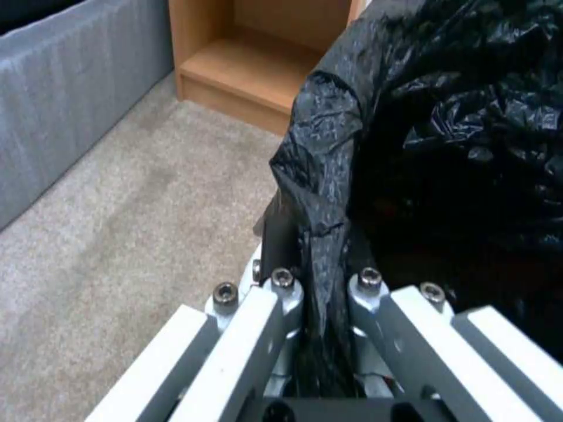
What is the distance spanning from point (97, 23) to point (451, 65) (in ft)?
1.97

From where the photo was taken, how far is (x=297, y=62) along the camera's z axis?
78.5 centimetres

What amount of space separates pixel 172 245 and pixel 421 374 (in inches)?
18.29

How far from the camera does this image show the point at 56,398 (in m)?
0.34

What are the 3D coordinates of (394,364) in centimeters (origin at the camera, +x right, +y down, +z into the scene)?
(3.3, 3.3, 8.2)

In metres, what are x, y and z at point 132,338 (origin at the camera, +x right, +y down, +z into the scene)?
(-0.203, 0.132, 0.389)

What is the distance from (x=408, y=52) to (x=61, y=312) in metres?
0.47

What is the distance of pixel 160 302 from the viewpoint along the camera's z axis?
0.42 meters

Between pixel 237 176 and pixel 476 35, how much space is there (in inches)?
18.87

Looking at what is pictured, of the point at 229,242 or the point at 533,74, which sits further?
the point at 229,242

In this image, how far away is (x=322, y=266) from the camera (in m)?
0.10

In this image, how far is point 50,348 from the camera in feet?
1.20

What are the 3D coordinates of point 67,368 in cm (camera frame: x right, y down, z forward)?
(-26.8, 15.1, 35.8)

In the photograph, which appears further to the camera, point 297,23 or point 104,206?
point 297,23

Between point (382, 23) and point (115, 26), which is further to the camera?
point (115, 26)

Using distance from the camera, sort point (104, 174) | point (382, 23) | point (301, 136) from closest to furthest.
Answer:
point (301, 136) < point (382, 23) < point (104, 174)

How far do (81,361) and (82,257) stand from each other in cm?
13.3

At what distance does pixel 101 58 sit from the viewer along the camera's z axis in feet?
1.80

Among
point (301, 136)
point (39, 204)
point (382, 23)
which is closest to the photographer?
point (301, 136)

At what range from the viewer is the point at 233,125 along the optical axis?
695mm

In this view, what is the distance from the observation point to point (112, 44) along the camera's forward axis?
1.867 ft

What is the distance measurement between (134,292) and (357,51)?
0.41 metres

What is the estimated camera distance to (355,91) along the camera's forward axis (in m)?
0.13
